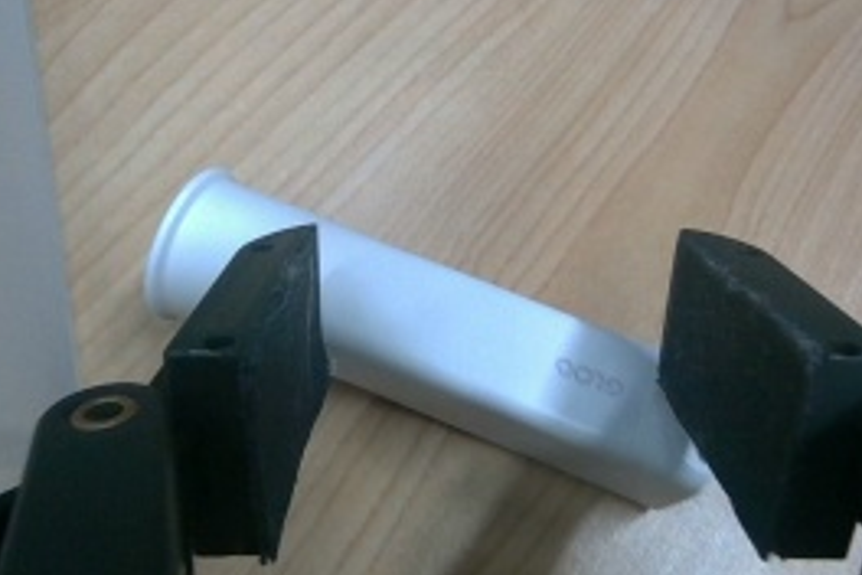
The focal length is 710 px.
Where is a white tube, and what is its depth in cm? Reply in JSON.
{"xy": [448, 344], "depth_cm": 10.7}
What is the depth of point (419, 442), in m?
0.12
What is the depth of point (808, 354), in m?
0.07
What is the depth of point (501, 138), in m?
0.15
